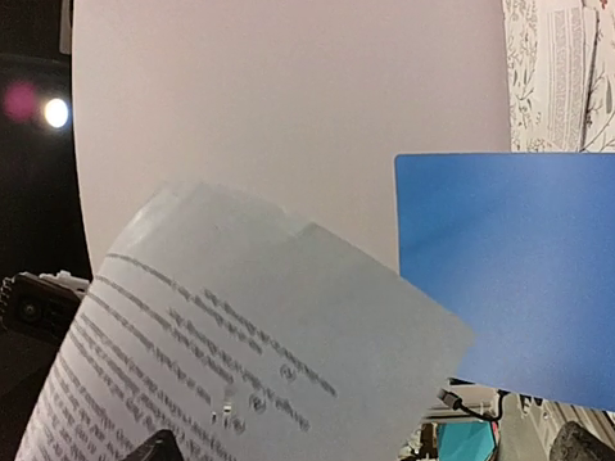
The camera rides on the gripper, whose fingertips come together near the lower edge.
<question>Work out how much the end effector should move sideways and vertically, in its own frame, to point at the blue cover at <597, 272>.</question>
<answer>right by 13.6 cm, down by 3.0 cm</answer>
